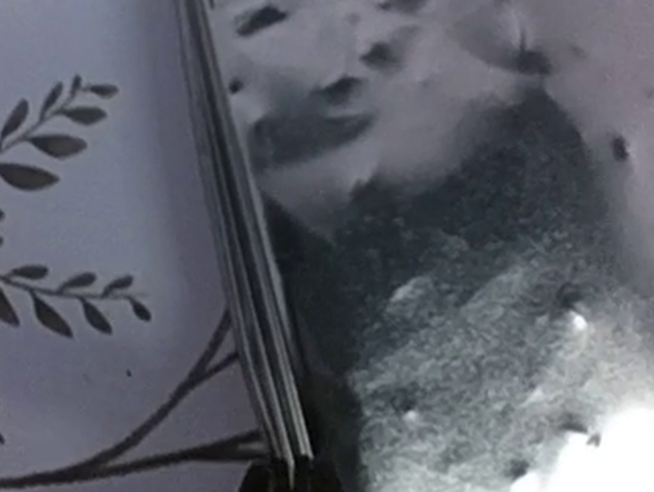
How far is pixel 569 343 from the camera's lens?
0.120 metres

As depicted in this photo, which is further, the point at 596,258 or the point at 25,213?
the point at 596,258

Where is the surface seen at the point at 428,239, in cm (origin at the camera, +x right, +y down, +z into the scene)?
(1.7, -0.1, 11.4)

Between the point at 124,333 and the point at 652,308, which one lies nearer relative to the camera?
the point at 124,333

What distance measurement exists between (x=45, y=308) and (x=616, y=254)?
101 mm

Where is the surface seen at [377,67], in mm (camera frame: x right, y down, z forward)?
(9, -30, 113)

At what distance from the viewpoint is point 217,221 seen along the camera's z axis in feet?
0.350

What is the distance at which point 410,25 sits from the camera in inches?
4.50

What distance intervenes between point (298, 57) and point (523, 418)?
0.073 metres

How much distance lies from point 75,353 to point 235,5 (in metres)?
0.062

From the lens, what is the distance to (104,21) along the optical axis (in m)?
0.103

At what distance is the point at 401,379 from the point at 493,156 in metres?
0.041

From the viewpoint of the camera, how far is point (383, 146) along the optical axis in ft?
0.368

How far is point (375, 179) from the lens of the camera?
112mm

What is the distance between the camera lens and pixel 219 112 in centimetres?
10.6

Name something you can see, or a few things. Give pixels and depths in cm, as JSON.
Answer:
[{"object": "lid", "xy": [539, 173], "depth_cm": 11.9}]

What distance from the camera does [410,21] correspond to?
0.375ft

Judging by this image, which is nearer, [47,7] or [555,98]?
[47,7]
